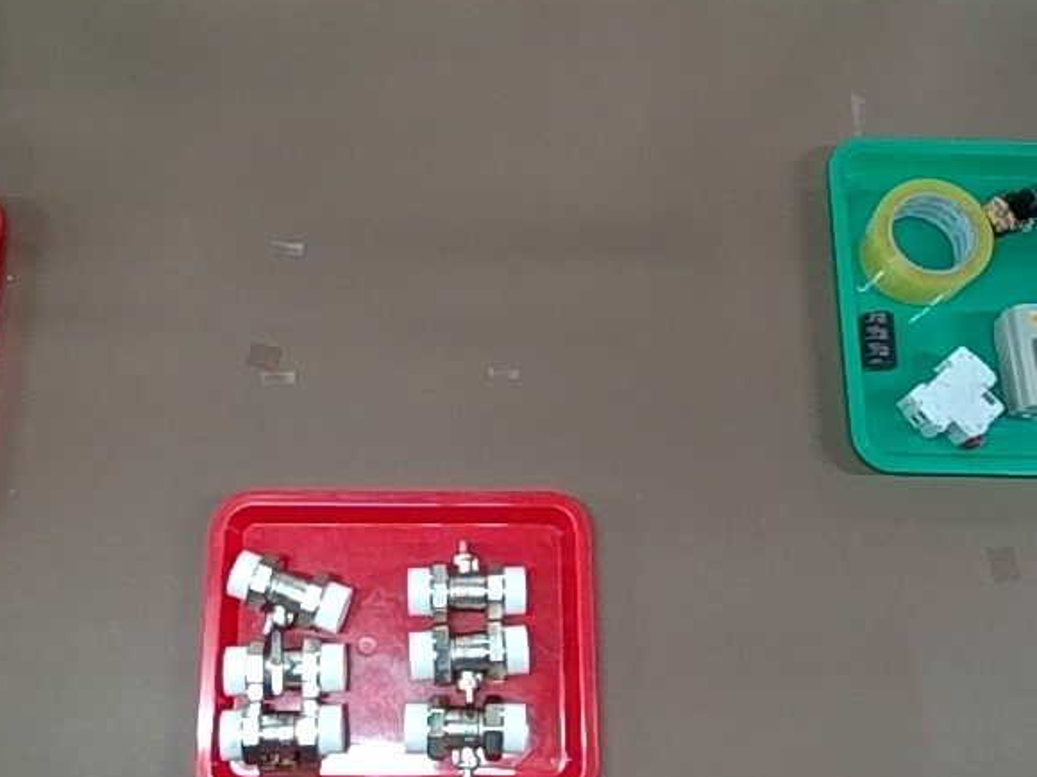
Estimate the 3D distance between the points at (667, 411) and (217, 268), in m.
0.456
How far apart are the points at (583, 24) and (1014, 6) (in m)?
0.459
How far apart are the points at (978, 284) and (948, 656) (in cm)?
35.4
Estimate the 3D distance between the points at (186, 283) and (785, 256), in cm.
58.7
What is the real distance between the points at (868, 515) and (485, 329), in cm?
38.9
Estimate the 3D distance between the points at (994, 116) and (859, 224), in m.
0.205
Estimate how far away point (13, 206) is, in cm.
116.2
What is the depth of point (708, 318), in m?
1.122
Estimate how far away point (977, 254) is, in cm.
109.1
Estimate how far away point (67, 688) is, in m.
1.013
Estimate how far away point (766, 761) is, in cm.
99.4
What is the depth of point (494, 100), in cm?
119.9
